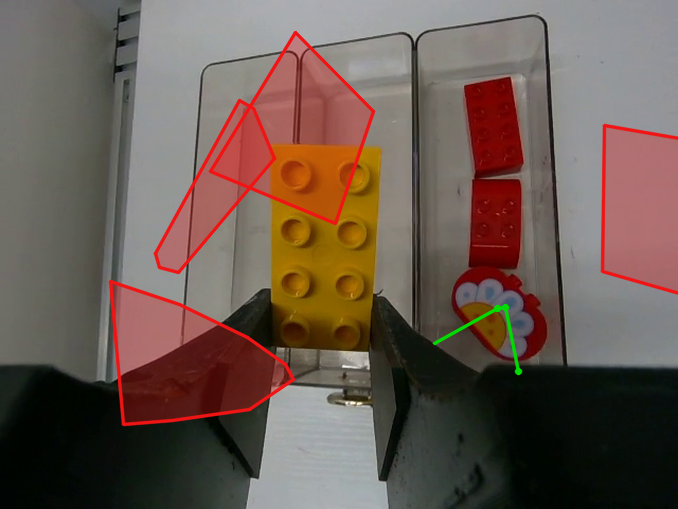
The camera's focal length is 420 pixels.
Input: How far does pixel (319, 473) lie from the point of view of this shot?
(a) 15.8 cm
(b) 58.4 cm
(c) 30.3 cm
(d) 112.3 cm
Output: c
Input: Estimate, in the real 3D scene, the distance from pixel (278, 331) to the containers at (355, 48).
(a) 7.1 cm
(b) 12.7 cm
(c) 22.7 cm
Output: c
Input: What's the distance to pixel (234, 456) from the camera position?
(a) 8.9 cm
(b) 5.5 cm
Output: a
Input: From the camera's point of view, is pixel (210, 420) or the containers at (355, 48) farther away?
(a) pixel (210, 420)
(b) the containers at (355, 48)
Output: b
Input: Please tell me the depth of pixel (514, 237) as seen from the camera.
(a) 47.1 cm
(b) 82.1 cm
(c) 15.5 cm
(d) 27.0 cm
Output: d
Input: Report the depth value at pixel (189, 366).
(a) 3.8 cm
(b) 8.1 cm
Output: b
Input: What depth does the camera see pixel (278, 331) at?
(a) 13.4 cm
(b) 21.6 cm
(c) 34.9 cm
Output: a
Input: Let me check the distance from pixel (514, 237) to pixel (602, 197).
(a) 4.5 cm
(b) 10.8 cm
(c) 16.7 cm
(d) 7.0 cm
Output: d
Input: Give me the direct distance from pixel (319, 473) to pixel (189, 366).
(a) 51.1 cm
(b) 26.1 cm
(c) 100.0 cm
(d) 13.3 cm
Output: b
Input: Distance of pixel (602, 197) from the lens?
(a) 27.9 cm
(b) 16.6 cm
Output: a
